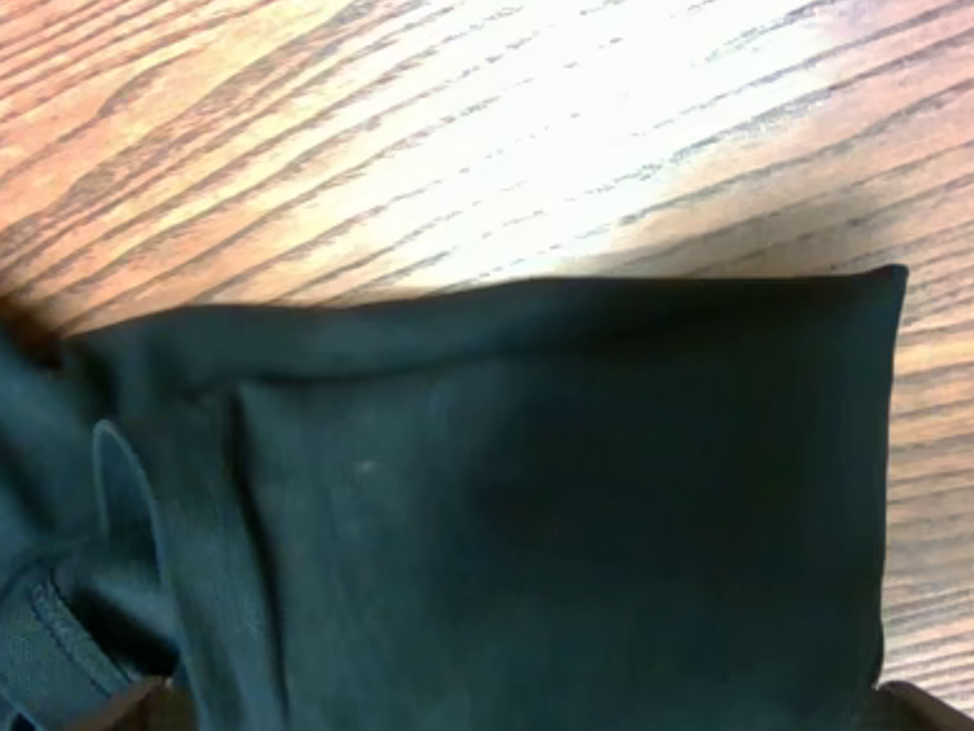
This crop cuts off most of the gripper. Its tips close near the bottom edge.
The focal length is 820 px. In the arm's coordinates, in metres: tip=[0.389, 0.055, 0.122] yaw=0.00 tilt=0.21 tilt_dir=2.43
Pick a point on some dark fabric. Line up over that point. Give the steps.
Dark fabric: pixel (470, 521)
Going straight down, the gripper lands at: (595, 447)
Gap right in the picture ≈ -0.030 m
Gap up in the picture ≈ -0.019 m
Picture right, in the arm's axes = (cos(yaw), sin(yaw)) = (cos(0.00), sin(0.00)) = (1.000, 0.000)
Picture up, in the arm's axes = (-sin(yaw), cos(yaw)) = (0.000, 1.000)
Move = gap right * picture right + gap up * picture up = -0.030 * (1.000, 0.000) + (-0.019) * (0.000, 1.000) = (-0.030, -0.019) m
Target = tip + move = (0.389, 0.055) + (-0.030, -0.019) = (0.359, 0.036) m
Length of the move = sqrt((-0.030)^2 + (-0.019)^2) = 0.036 m
Lined up before the move (within 0.02 m)? 0.036 >= 0.02, so no
